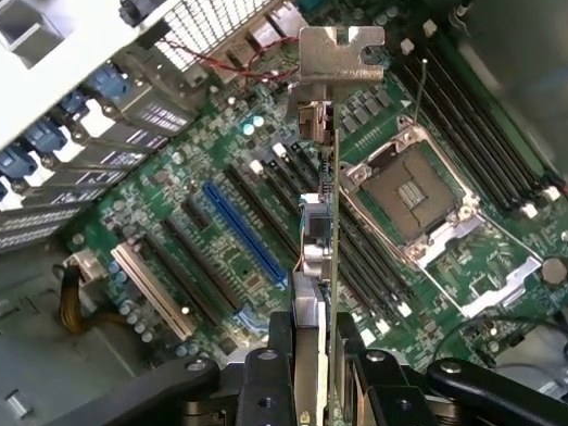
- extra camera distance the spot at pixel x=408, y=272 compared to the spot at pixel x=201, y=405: 0.229 m
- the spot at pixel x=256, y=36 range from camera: 0.285 m
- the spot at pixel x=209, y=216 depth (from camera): 0.325 m
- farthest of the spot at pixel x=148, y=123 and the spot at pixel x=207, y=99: the spot at pixel x=207, y=99
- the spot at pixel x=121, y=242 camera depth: 0.329 m
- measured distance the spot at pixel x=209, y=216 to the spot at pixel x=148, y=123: 0.097 m
